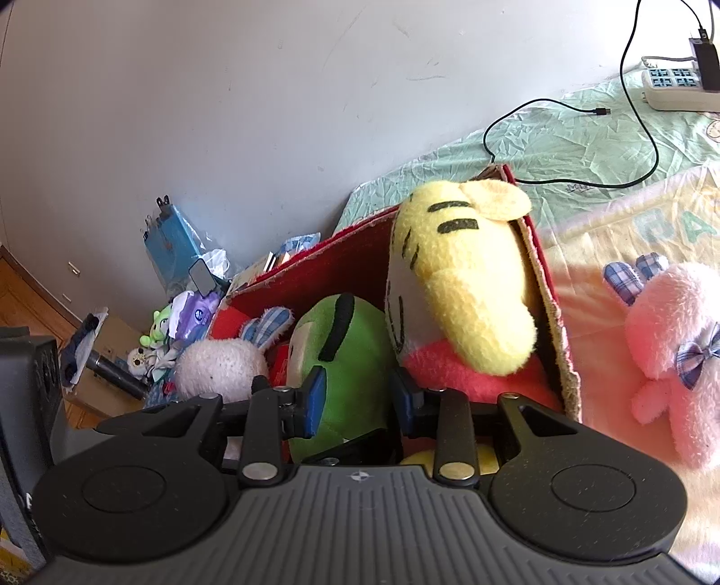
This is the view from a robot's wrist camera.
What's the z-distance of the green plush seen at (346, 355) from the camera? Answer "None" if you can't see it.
6.9 in
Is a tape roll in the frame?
Nope
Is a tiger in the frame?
Yep
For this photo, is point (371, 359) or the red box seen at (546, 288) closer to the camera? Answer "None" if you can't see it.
The red box seen at (546, 288)
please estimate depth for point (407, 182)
21.6 in
